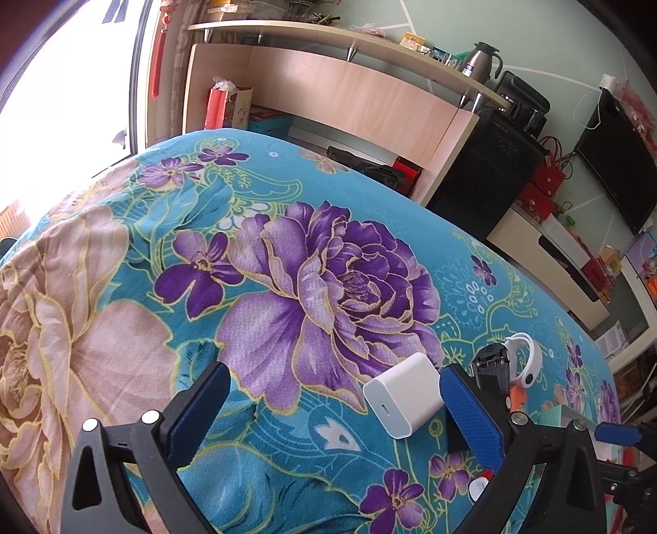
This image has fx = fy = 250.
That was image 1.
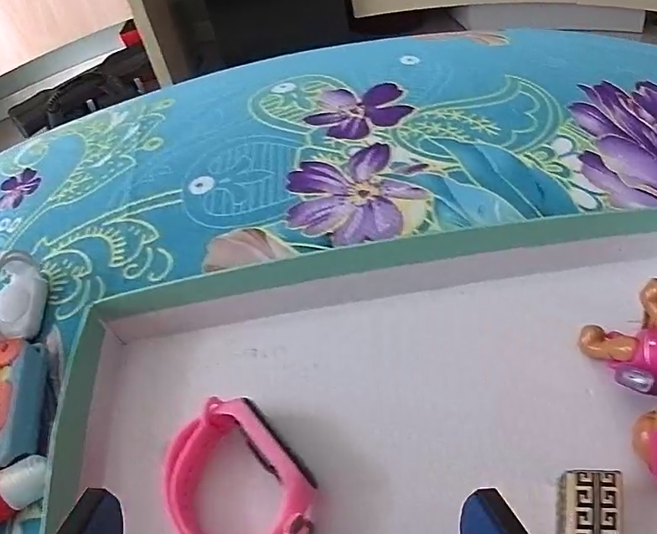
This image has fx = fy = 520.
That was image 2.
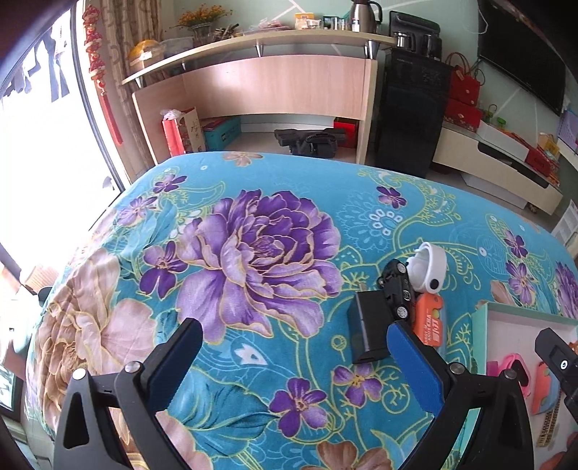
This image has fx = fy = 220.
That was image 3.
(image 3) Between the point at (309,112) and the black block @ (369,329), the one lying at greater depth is the point at (309,112).
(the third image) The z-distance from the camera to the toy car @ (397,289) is 17.8 centimeters.
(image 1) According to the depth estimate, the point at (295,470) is 11.0 centimeters from the camera.
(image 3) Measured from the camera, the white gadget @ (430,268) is 17.4 centimeters away.
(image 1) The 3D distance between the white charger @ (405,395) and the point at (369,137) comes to 134.4 centimeters.
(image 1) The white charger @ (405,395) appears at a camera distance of 13.3 centimeters.
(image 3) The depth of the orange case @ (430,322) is 16.5 centimeters.
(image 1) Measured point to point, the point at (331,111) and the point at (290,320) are 134.7 centimeters apart.
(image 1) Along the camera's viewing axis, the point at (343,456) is 12.1 centimeters out.
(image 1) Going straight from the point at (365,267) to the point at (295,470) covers 17.0 centimeters.
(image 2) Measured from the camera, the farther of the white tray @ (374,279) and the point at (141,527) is the white tray @ (374,279).
